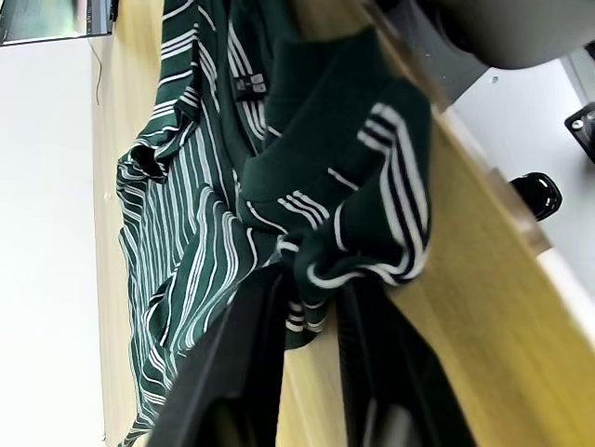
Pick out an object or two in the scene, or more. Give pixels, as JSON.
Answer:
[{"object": "cloth", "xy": [372, 196]}]

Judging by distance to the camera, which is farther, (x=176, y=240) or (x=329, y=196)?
(x=176, y=240)

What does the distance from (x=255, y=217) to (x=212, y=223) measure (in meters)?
0.046

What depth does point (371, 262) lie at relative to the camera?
7.6 centimetres

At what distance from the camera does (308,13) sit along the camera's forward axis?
0.339ft

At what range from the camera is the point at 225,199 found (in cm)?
15.4

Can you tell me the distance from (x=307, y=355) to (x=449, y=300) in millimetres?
69

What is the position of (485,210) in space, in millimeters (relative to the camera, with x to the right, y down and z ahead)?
(44, -7, 67)

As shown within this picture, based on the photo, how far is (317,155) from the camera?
92mm

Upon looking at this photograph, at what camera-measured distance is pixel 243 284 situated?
7.7 cm

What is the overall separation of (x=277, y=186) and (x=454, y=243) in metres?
0.062

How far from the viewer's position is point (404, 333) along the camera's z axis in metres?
0.063

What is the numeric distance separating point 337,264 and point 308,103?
0.176 feet

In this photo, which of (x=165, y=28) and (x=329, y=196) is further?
(x=165, y=28)

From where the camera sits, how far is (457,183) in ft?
0.232

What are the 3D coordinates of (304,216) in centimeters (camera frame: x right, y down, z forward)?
(0.1, -0.9, 10.1)

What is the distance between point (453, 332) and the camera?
6.9 centimetres
